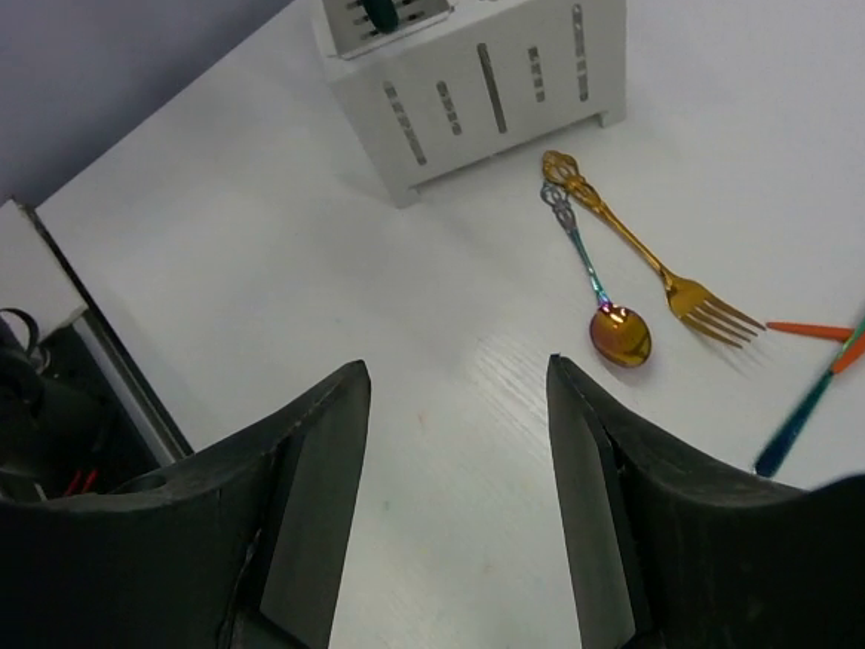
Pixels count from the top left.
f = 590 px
Input: Estimate how much forward motion is left before the fingertips come level with the gold fork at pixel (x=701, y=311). I need it in centimeters.
Output: 14.4 cm
Input: Is the gold fork left or right of the robot hand?
Output: Right
